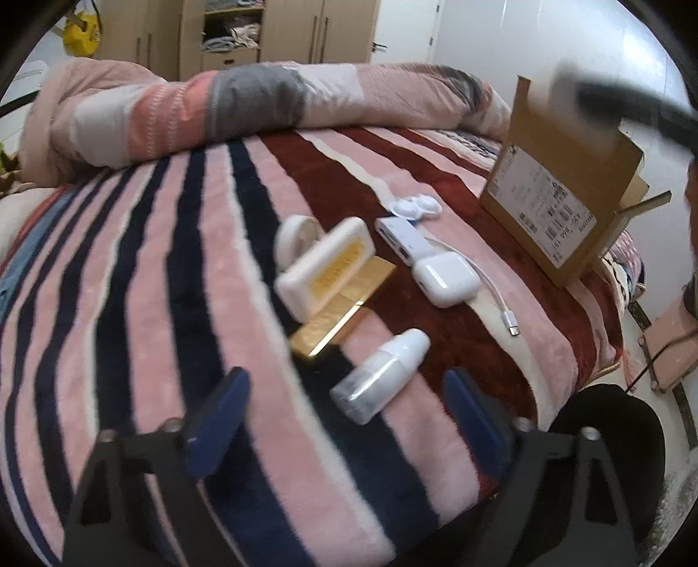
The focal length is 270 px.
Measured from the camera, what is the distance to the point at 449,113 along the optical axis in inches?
23.89

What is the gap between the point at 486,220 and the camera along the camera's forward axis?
27.9 centimetres

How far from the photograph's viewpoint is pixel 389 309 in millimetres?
181

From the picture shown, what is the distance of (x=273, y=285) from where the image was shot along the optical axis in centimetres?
18.1

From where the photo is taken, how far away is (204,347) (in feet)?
0.47

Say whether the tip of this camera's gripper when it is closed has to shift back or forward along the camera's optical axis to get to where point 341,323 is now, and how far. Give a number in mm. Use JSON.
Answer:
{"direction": "forward", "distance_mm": 24}

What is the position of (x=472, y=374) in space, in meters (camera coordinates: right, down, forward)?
(0.081, 0.050, 0.155)

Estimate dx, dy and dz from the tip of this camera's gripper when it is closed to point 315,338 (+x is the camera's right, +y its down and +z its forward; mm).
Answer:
(-18, -12, 16)

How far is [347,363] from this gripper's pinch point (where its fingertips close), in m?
0.02

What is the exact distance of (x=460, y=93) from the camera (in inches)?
23.68

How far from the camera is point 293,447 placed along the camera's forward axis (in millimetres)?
117

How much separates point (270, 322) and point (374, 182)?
215 millimetres

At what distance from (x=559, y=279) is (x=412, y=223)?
174mm

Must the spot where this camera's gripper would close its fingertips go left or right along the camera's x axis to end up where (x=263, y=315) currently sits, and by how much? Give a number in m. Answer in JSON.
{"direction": "left", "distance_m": 0.053}

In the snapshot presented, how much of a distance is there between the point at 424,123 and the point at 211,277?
687 mm

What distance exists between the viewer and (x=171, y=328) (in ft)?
0.48

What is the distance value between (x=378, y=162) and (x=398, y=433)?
0.34 m

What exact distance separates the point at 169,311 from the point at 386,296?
154 millimetres

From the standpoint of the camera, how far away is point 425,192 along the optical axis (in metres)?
0.29

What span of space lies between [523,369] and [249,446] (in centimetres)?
18.6

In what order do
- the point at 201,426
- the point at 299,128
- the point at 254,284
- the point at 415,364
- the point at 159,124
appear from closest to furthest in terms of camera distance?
the point at 201,426 < the point at 415,364 < the point at 254,284 < the point at 159,124 < the point at 299,128

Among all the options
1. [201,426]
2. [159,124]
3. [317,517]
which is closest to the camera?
[201,426]

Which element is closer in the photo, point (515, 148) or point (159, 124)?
point (515, 148)

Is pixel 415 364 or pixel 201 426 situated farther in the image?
pixel 415 364

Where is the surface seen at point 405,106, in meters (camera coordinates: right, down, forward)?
(0.141, -0.470, 0.532)

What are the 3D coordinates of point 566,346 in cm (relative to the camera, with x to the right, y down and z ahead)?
(19.6, 4.5, 17.9)

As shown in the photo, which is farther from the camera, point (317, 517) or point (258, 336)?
point (258, 336)
